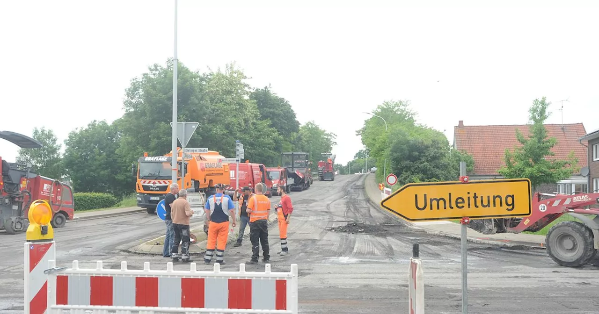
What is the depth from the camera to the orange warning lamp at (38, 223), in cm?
444.1
